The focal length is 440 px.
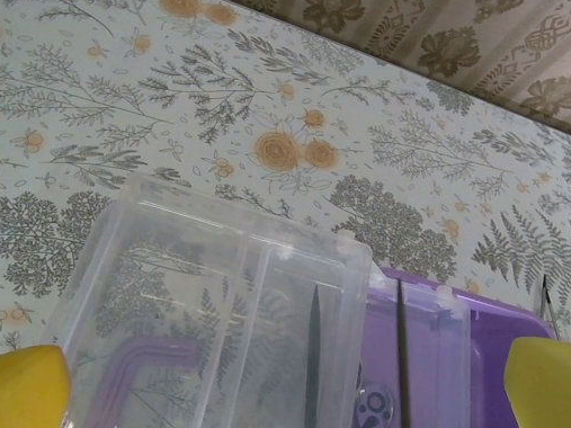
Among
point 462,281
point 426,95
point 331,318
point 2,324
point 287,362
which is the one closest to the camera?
point 2,324

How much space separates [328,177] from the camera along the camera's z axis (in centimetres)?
39.4

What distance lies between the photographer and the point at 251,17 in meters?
0.442

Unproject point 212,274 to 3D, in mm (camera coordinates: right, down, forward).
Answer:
(-55, 45, 328)

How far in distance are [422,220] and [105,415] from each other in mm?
300

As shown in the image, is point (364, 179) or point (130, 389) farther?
point (364, 179)

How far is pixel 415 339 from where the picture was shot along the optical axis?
35.5cm

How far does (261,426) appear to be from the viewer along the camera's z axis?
11.76 inches

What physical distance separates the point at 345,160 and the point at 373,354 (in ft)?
0.563

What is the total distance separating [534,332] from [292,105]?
273 millimetres

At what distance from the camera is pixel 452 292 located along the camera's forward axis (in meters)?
0.299

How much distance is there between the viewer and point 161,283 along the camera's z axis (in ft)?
1.032

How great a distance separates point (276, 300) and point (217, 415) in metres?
0.089

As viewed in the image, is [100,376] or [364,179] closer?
[100,376]

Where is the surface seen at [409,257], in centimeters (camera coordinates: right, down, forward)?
(10.9, 3.8, 38.7)

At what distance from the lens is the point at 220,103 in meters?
0.390

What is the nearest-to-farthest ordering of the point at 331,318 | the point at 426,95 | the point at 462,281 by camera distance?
the point at 331,318 → the point at 462,281 → the point at 426,95

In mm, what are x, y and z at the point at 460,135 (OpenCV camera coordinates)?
(186, -83, 467)

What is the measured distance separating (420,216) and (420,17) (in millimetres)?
211

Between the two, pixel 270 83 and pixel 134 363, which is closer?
pixel 134 363

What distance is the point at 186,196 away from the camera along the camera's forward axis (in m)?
0.345

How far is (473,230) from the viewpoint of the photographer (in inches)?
16.60

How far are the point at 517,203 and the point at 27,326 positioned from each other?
0.449 meters
